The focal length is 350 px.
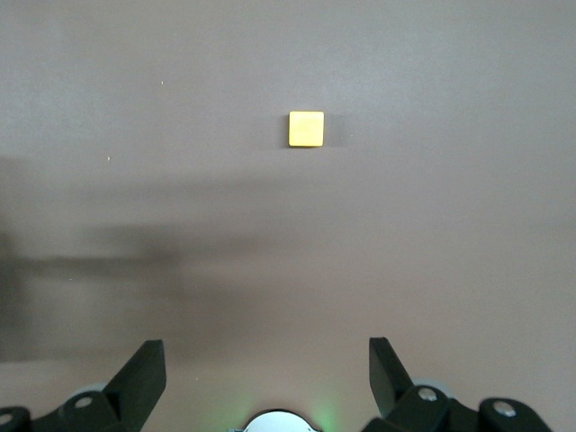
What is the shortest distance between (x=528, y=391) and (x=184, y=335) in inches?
26.65

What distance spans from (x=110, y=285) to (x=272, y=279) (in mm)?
299

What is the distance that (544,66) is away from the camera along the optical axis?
1.753ft

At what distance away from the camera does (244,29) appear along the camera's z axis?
1.735ft

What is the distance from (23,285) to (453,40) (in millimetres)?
849

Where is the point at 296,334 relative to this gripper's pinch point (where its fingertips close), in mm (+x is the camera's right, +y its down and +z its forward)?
(23, 160, 491)

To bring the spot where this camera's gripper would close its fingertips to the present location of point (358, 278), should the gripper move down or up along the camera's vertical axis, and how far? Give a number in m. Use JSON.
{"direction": "down", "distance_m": 0.050}

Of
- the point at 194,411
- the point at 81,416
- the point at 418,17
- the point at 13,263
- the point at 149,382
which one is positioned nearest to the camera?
the point at 81,416

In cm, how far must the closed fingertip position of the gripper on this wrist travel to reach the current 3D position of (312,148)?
44.5

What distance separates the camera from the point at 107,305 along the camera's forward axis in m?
0.65

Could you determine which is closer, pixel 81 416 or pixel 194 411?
pixel 81 416

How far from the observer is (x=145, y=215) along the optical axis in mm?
603

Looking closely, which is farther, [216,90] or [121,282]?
[121,282]

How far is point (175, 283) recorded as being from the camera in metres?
0.63

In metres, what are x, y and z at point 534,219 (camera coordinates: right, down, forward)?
(0.419, 0.003, 0.593)

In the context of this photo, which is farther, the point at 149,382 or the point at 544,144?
the point at 544,144

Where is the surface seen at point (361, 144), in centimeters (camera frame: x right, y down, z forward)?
(11.6, -11.9, 56.8)

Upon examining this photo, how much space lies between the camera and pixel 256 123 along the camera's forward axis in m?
0.56

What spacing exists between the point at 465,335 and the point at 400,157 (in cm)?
36.0

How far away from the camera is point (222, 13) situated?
52.4 cm

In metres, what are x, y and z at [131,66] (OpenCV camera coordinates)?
(-0.249, -0.238, 0.544)

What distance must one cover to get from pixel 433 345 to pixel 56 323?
2.355ft

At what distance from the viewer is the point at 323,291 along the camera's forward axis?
2.073 feet

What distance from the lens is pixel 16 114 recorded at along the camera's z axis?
0.56 metres

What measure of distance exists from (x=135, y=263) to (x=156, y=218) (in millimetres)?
96

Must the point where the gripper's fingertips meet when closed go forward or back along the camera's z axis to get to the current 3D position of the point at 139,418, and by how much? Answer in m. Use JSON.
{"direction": "back", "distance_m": 0.042}

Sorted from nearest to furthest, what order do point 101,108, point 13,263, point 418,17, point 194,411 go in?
point 418,17
point 101,108
point 13,263
point 194,411
